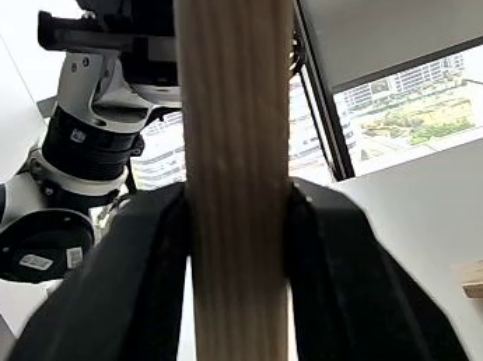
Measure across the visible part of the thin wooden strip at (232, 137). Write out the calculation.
True size ≈ 2.1 cm
Edges: (185, 137), (287, 137)
Size in pixels = 287 - 185 = 102 px
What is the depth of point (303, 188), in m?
0.091
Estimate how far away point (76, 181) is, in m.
0.324
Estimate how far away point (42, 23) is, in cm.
16.0
